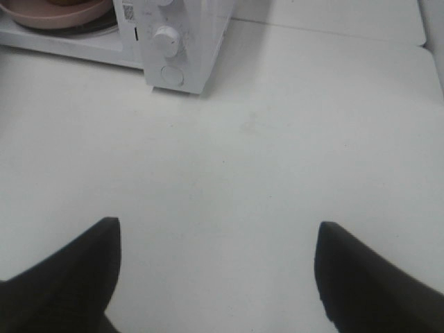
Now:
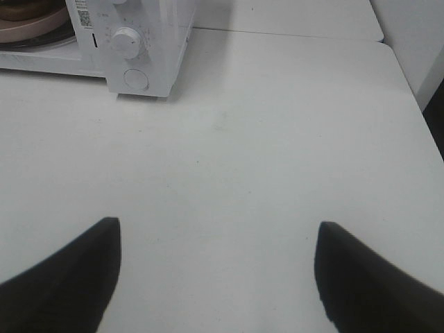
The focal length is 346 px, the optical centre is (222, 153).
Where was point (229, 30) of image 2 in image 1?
[267, 23]
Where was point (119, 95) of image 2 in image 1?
[155, 88]
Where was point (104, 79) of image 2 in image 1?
[142, 71]
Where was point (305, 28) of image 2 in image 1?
[345, 26]
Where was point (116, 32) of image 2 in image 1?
[158, 31]
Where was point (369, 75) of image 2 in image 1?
[405, 83]
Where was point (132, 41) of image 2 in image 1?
[172, 41]
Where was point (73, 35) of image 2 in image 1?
[115, 24]
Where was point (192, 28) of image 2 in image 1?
[230, 19]
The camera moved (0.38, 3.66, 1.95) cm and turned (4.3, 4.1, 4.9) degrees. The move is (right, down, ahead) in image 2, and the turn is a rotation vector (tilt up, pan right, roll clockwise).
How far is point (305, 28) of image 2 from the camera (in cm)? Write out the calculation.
Same point in image 1: (345, 26)
Lens distortion: small
With the camera's turn undone = (345, 26) rotated by (-4.3, -4.1, -4.9) degrees = (306, 49)
Disparity in y = 49 - 28 = 21 px
Pixels from centre = 49 - 153 = -104 px
Depth = (focal length × move down - pixels from centre × move ahead) / disparity = (346 × 3.66 - (-104) × 1.95) / 21 = (1266.36 - (-202.8)) / 21 = 1469.16 / 21 = 70.0 cm
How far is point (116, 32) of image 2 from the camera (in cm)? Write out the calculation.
Same point in image 1: (158, 31)
Lens distortion: small
With the camera's turn undone = (158, 31) rotated by (-4.3, -4.1, -4.9) degrees = (125, 65)
Disparity in y = 65 - 32 = 33 px
Pixels from centre = 65 - 153 = -88 px
Depth = (focal length × move down - pixels from centre × move ahead) / disparity = (346 × 3.66 - (-88) × 1.95) / 33 = (1266.36 - (-171.6)) / 33 = 1437.96 / 33 = 43.6 cm
